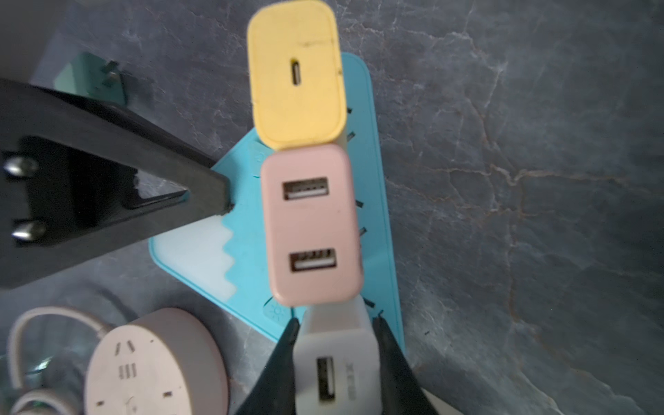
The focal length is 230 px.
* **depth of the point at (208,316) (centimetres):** 17
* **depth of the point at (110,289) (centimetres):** 20
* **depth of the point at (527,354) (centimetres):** 11
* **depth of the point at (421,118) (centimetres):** 13
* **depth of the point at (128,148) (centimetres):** 9
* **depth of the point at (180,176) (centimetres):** 10
